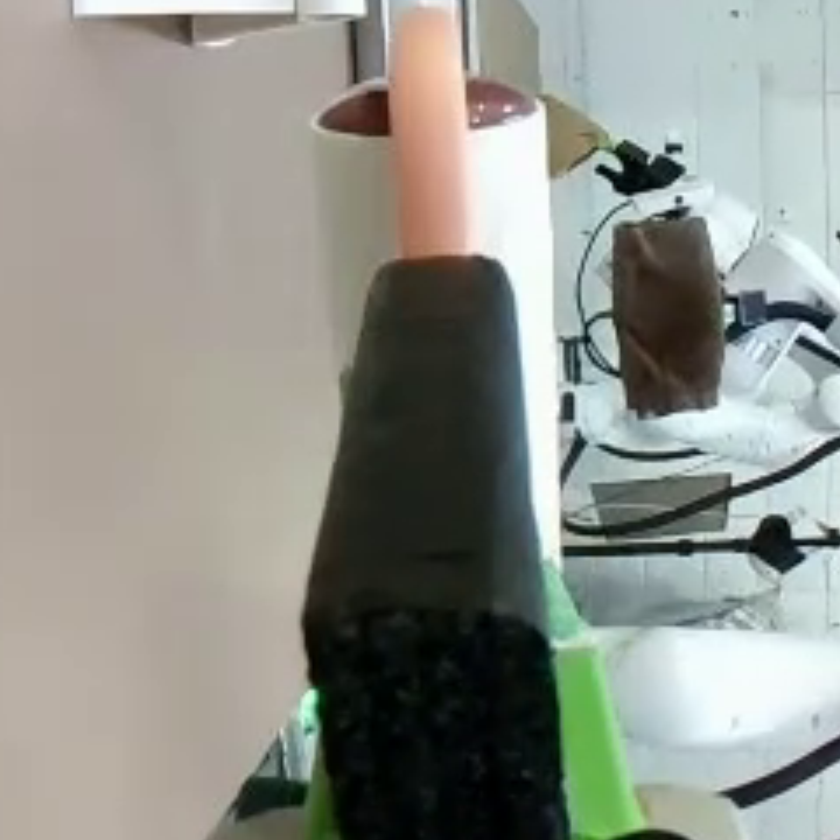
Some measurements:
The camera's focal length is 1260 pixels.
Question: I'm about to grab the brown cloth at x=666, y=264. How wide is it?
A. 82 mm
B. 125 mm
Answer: A.

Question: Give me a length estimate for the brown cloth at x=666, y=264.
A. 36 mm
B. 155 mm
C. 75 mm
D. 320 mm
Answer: B.

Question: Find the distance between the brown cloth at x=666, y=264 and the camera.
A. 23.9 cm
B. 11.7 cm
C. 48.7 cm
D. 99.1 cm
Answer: D.

